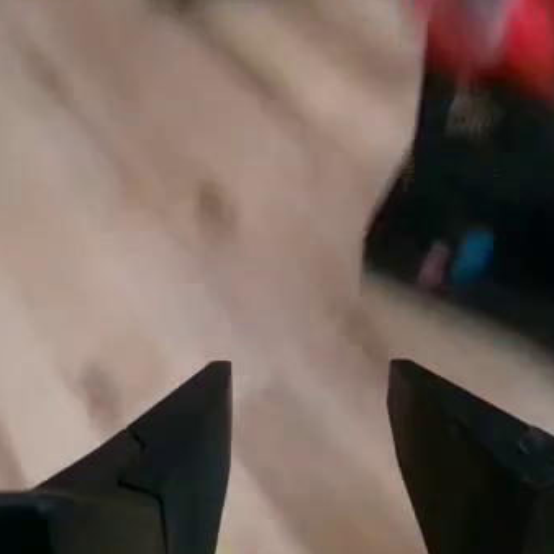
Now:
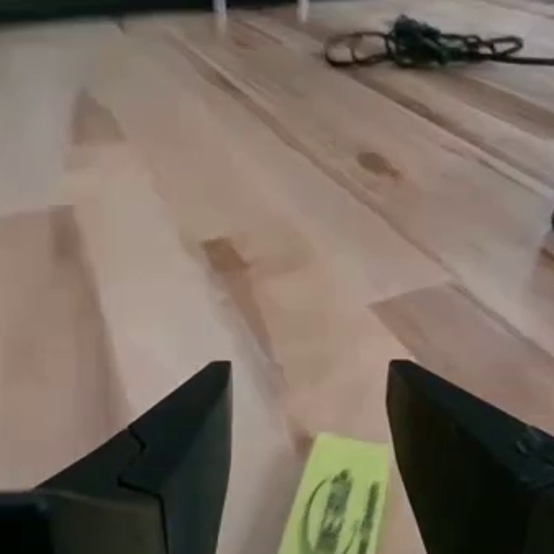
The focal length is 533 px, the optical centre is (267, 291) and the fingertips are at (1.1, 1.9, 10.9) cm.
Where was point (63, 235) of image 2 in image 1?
out of view
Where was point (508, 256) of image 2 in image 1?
[320, 331]
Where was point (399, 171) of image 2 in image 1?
[234, 209]
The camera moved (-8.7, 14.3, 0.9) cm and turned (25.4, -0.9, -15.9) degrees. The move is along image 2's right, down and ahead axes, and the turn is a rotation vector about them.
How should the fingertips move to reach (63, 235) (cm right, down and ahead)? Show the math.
Match in image 1: out of view, so can't triangulate
Depth by eye ≈ 22.7 cm
Right of the camera = (x - centre x) · depth / focal length = (63 - 267) · 22.7 / 533 = -8.7 cm
Down from the camera = (y - centre y) · depth / focal length = (235 - 291) · 22.7 / 533 = -2.4 cm
Offset = (right, down, depth) - fingertips = (-8.7, -2.4, 22.7) - (1.1, 1.9, 10.9) = (-9.8, -4.3, 11.8) cm
Between the fingers? no
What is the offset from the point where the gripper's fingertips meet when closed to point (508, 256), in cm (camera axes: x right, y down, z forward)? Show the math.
Match in image 1: (320, 331)
Lens distortion: small
Without the rotation = (320, 331) rotated by (-25.4, 0.9, 15.9) degrees = (286, 609)
Shift in y = 609 - 256 = 353 px
Pixels from centre = 609 - 291 = 318 px
Depth = (focal length · move down - pixels from centre · move ahead) / shift = (533 · 14.3 - 318 · 0.9) / 353 = (7621.9 - 286.2) / 353 = 7335.7 / 353 = 20.8 cm
Right of the camera = (x - centre x) · depth / focal length = (508 - 267) · 20.8 / 533 = 9.4 cm
Down from the camera = (y - centre y) · depth / focal length = (256 - 291) · 20.8 / 533 = -1.4 cm
Offset = (right, down, depth) - fingertips = (9.4, -1.4, 20.8) - (1.1, 1.9, 10.9) = (8.3, -3.3, 9.9) cm
Between the fingers? no
